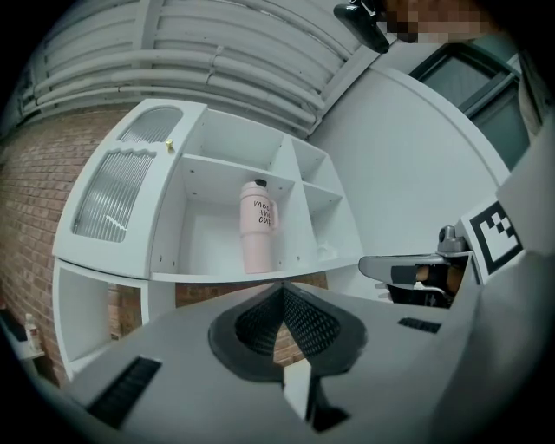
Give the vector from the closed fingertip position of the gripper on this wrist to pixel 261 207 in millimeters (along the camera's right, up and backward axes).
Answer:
(-59, 86, -243)

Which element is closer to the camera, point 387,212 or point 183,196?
point 183,196

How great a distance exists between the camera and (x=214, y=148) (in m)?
0.59

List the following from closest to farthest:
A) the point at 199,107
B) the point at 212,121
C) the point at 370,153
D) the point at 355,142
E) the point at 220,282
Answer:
1. the point at 220,282
2. the point at 199,107
3. the point at 212,121
4. the point at 370,153
5. the point at 355,142

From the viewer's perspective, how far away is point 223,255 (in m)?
0.47

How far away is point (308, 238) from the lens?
390 mm

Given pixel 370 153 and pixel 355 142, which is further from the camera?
pixel 355 142

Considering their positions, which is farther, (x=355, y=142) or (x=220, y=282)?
(x=355, y=142)

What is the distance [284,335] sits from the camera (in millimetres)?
495

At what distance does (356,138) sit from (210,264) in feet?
4.13

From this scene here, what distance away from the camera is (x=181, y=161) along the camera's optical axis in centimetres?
30.0

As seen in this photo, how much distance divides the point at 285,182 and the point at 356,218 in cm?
65.5

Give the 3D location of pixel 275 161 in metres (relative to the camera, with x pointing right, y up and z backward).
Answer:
(-0.026, 0.306, -0.656)

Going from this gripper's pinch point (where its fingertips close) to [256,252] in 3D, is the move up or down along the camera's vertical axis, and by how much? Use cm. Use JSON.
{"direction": "down", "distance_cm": 2.9}

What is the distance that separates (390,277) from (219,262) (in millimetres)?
496

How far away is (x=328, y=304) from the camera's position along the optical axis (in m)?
0.07

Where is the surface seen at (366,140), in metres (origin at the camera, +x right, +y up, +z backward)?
(0.638, 0.585, -0.782)

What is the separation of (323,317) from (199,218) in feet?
1.76

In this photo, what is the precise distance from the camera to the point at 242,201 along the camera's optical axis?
366mm

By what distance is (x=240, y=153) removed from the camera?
0.65 m

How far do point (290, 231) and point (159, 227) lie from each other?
38.4 centimetres

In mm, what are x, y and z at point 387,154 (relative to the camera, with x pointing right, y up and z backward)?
(687, 418, -652)

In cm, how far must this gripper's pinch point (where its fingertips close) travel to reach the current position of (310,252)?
27.7

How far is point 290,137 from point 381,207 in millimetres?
671

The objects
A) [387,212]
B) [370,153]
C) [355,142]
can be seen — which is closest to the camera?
[387,212]

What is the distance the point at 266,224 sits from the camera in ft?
1.13

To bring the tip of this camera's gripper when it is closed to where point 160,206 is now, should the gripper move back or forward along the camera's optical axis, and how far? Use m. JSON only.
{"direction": "forward", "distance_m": 0.112}
